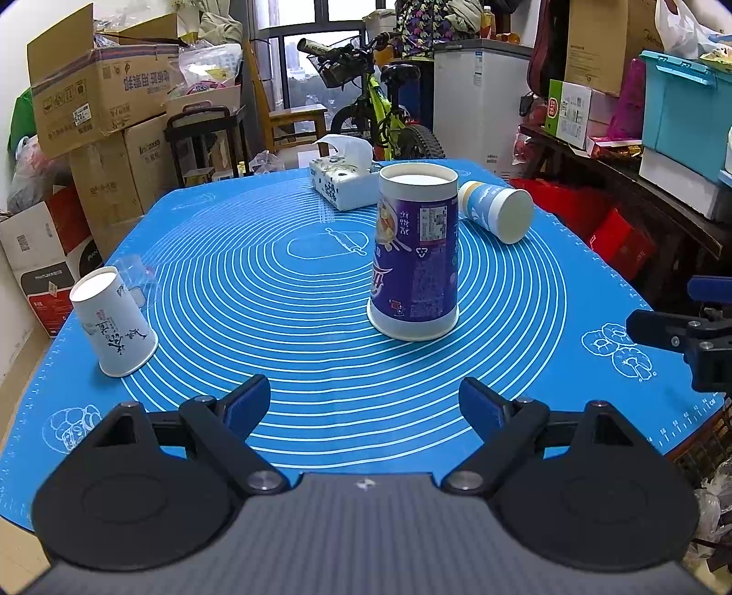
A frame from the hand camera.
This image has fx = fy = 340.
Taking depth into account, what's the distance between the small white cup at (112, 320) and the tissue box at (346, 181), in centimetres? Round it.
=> 33 cm.
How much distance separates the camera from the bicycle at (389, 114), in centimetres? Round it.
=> 105 cm.
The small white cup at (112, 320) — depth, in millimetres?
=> 214 mm.
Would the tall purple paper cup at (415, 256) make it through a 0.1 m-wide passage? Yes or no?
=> Yes.
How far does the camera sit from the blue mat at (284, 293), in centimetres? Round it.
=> 32 cm.
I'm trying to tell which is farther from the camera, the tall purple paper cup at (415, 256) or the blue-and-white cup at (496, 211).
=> The blue-and-white cup.
